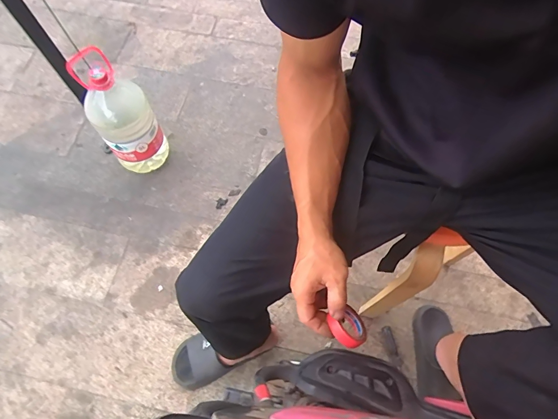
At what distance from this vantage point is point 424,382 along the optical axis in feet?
2.678

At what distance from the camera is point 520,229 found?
380 mm

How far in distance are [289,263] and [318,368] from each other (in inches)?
8.35

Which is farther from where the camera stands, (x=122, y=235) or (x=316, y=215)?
(x=122, y=235)

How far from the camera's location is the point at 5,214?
3.164ft

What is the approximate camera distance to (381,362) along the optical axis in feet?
1.942

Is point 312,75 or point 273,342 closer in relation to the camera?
point 312,75

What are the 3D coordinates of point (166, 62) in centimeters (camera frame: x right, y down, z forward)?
(-39.2, -51.0, 125.7)

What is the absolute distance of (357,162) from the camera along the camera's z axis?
1.505ft

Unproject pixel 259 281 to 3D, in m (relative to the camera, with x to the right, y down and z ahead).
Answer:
(-0.026, 0.100, 0.499)

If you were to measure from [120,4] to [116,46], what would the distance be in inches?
10.69

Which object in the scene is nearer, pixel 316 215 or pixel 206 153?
pixel 316 215

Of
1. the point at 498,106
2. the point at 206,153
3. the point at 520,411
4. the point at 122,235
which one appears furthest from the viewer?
the point at 206,153

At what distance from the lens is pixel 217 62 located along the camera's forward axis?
4.097 ft

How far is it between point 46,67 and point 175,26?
46.1 centimetres

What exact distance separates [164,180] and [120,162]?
0.134 m

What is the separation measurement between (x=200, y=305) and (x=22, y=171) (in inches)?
33.59

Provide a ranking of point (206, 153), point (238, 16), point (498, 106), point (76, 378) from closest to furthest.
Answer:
point (498, 106)
point (76, 378)
point (206, 153)
point (238, 16)

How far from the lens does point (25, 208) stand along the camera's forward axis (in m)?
0.948

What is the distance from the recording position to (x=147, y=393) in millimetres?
843

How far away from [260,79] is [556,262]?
1.048m

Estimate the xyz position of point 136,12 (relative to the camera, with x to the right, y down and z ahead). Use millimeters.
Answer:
(-544, -750, 1374)

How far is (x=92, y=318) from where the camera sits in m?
0.900
